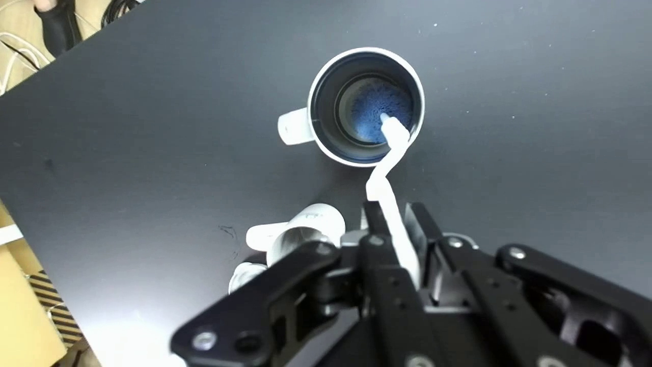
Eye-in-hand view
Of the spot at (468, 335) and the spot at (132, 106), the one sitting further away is the spot at (132, 106).
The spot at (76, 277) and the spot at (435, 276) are 0.664 metres apart.
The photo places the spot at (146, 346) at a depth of 0.617 metres.
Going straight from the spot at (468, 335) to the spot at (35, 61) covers 1.798 metres.
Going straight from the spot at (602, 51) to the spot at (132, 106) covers 0.619 metres.
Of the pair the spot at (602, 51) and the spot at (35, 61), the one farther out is the spot at (35, 61).
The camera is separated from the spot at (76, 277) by 0.608 metres.
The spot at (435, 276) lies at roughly 0.130 metres from the camera.
